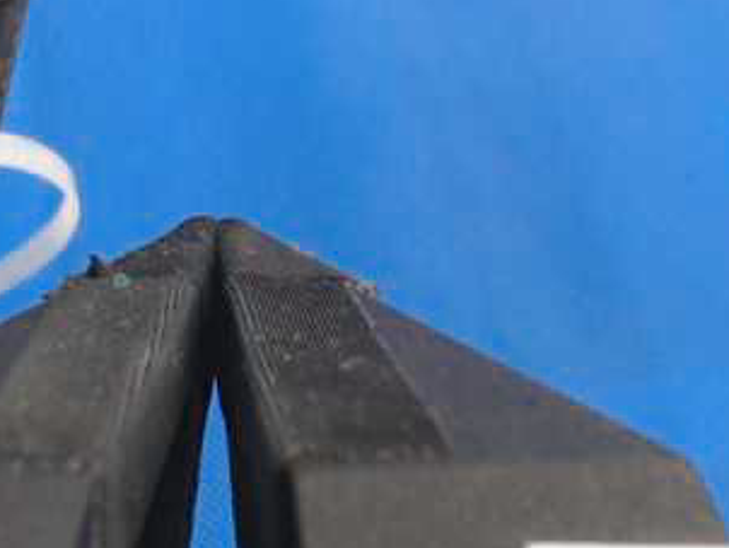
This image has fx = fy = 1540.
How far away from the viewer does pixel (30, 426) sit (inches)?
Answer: 3.3 in
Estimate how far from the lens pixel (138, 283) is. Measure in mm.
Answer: 122 mm
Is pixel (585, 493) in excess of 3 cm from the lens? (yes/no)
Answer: yes
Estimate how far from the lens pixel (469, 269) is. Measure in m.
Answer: 0.278 m
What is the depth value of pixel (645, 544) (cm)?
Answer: 7.1 cm
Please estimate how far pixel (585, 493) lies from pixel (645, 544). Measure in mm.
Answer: 4 mm
